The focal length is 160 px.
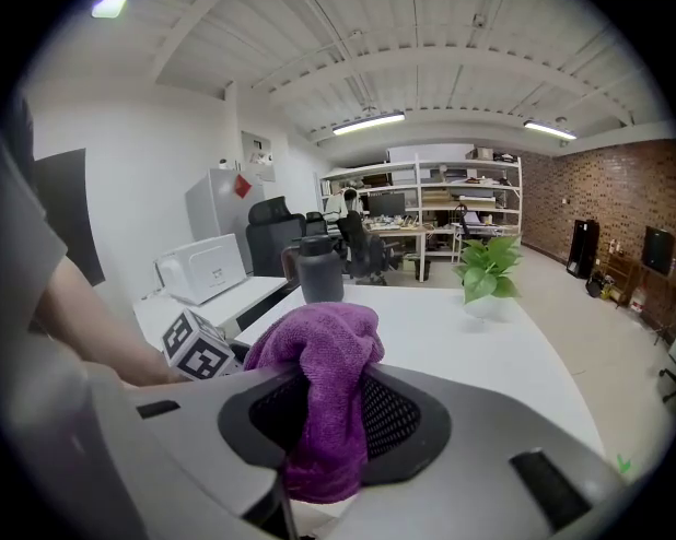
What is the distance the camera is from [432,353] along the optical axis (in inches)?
11.23

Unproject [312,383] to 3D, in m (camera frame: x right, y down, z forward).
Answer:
(-0.015, 0.066, 0.084)

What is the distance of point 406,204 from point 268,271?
292.9 centimetres

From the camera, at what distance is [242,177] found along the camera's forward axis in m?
1.12

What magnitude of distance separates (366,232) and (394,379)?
64.58 inches

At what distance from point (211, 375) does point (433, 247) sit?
3.72 m

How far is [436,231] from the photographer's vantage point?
2.73 metres

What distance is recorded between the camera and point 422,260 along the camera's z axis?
82.13 inches

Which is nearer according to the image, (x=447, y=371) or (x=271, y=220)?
(x=447, y=371)

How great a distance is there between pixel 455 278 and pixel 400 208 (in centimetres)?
141.9

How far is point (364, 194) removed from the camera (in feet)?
9.65

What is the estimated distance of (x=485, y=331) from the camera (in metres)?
0.30

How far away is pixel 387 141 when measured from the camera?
9.559 ft

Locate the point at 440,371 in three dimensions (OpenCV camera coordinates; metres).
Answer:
(0.187, 0.184, 0.243)

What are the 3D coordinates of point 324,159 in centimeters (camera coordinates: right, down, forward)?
(-32.6, -264.5, 351.2)

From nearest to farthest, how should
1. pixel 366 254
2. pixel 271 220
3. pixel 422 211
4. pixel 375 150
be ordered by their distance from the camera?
pixel 271 220, pixel 366 254, pixel 422 211, pixel 375 150

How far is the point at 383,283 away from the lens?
2.11 metres

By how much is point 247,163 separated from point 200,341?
2.00 metres

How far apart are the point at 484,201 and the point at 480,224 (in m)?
0.54

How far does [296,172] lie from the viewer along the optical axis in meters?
2.56

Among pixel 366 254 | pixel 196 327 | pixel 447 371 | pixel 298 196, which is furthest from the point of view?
pixel 298 196

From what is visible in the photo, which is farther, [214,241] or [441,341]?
[214,241]

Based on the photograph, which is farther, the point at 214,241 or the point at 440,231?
the point at 440,231
